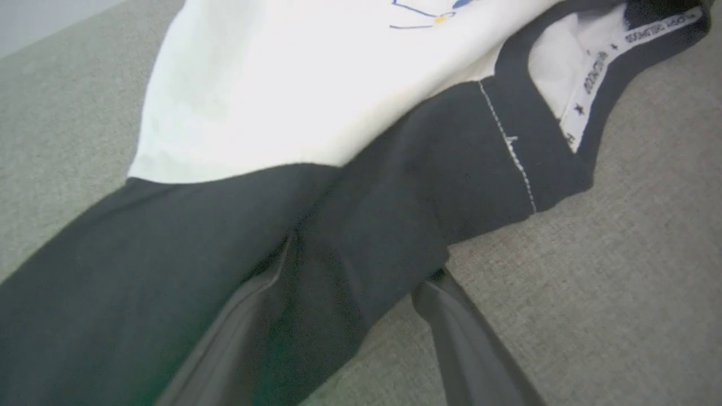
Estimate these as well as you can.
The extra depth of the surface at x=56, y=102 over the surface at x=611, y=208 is four centimetres.
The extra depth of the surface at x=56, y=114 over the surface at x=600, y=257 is four centimetres.
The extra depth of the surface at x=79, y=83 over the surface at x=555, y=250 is five centimetres.
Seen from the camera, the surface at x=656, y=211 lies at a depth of eleven centimetres.
